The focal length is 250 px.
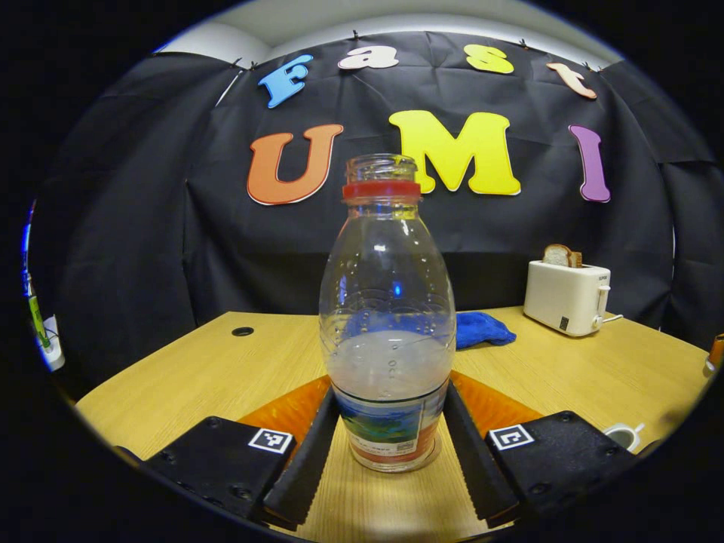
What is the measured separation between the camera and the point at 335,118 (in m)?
0.592

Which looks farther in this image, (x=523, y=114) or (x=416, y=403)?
(x=523, y=114)

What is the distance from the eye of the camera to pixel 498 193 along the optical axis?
0.527 metres

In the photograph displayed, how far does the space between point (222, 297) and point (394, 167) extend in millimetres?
775

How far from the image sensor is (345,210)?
1.973ft

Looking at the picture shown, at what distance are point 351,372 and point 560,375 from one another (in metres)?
0.336

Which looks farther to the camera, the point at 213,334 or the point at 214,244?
the point at 214,244

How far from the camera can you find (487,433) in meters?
0.063

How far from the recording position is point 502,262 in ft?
1.813

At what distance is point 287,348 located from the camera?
1.382 ft

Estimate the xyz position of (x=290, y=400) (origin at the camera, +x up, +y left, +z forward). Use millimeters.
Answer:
(-74, 39, 105)

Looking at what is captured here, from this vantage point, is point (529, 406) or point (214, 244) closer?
point (529, 406)

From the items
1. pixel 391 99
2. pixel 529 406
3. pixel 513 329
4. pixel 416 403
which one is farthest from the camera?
pixel 391 99

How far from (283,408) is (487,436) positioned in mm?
93

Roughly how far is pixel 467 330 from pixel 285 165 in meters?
0.676

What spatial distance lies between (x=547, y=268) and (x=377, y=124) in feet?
2.024

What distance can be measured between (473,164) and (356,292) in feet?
2.027

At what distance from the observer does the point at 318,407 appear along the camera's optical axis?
3.94 inches

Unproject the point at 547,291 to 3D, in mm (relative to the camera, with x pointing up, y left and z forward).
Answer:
(-48, -405, 415)

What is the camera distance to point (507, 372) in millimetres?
273

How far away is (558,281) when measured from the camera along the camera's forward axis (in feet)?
1.249

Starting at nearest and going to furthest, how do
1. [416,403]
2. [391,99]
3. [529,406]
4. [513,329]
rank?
[416,403] → [529,406] → [513,329] → [391,99]

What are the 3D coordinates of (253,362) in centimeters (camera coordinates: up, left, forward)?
(-17.2, 19.1, 35.6)
